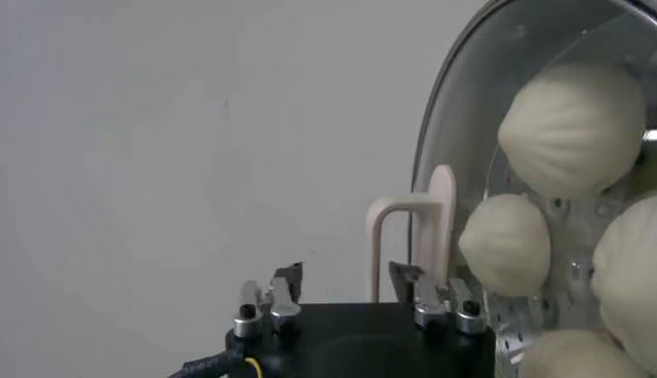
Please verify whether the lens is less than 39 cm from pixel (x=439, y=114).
Yep.
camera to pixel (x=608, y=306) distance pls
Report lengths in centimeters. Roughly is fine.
13 cm.
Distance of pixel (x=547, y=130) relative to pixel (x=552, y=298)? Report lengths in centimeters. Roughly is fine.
12 cm.
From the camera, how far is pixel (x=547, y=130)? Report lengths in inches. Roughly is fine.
7 in.
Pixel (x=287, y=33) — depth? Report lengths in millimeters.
494 mm.
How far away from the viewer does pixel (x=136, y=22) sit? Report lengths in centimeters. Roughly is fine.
50 cm.
